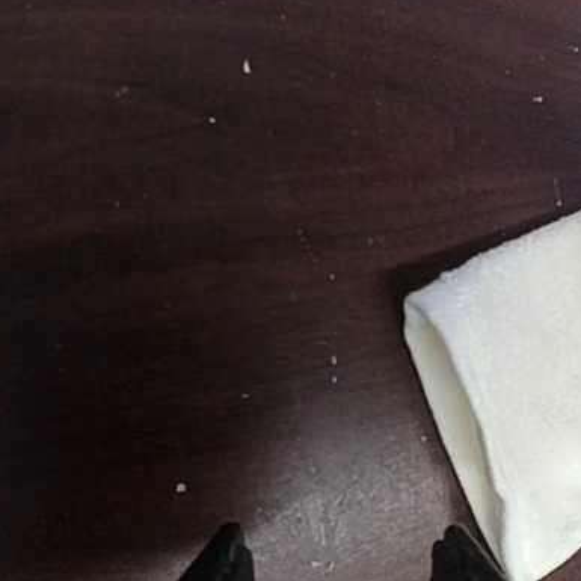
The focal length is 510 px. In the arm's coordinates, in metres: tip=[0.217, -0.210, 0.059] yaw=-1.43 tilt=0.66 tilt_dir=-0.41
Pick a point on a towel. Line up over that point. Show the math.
Towel: at (568, 388)
Spot straight below the gripper: (275, 488)
Error right in the picture ≈ 0.109 m
Error up in the picture ≈ 0.026 m
Picture right, in the arm's axes = (cos(yaw), sin(yaw)) = (cos(-1.43), sin(-1.43)) = (0.140, -0.990)
Picture up, in the arm's axes = (-sin(yaw), cos(yaw)) = (0.990, 0.140)
Move = error right × picture right + error up × picture up = 0.109 × (0.140, -0.990) + 0.026 × (0.990, 0.140) = (0.041, -0.104) m
New position = tip + move = (0.217, -0.210) + (0.041, -0.104) = (0.258, -0.314) m
Distance to move = √(0.041² + (-0.104)²) = 0.112 m
Lined up before moving (within 0.02 m)? 0.112 ≥ 0.02, so no
